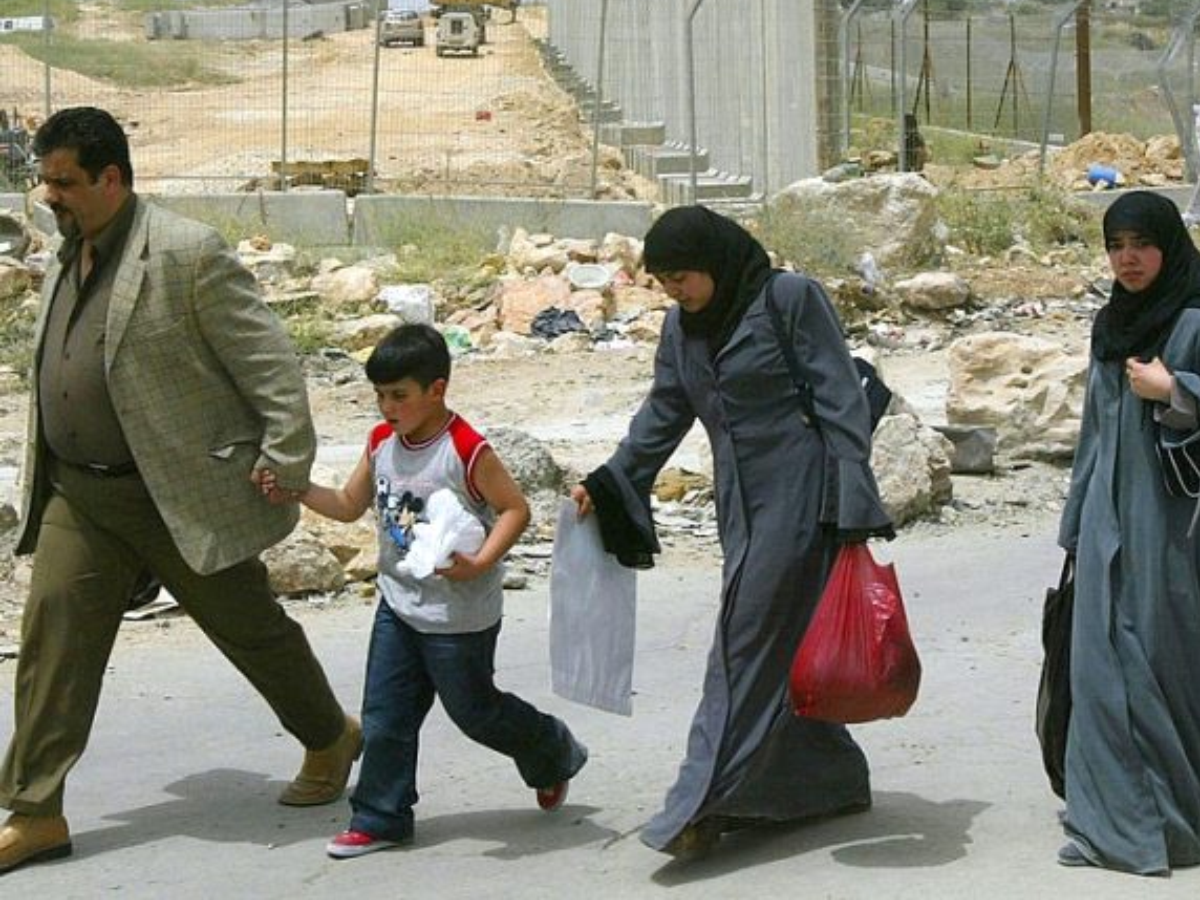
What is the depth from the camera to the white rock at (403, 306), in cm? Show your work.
Edge pixels: (378, 302), (435, 302)
True size across the view ≈ 33.3 cm
Size in pixels = 435 - 378 = 57 px
Focal length ≈ 2280 px
Distance = focal length * true size / size in pixels = 2280 * 33.3 / 57 = 1332.0 cm
